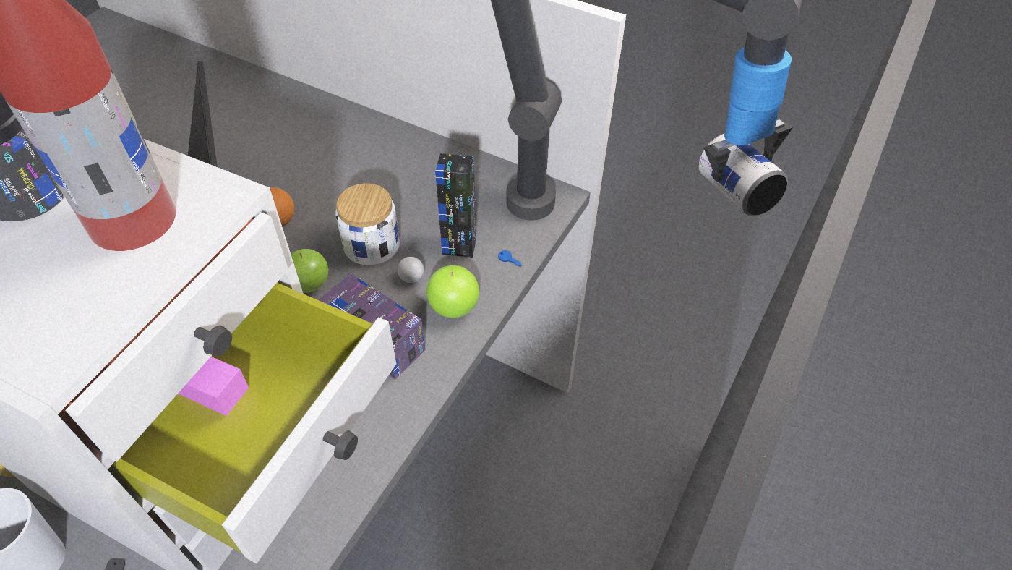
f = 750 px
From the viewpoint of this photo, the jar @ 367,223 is 109.9 centimetres away.
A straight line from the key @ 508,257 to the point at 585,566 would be 72.0 centimetres long.
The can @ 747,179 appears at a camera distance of 101.6 centimetres.
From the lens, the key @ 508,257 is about 117.9 centimetres away.
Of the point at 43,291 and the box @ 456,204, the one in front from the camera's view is the point at 43,291.
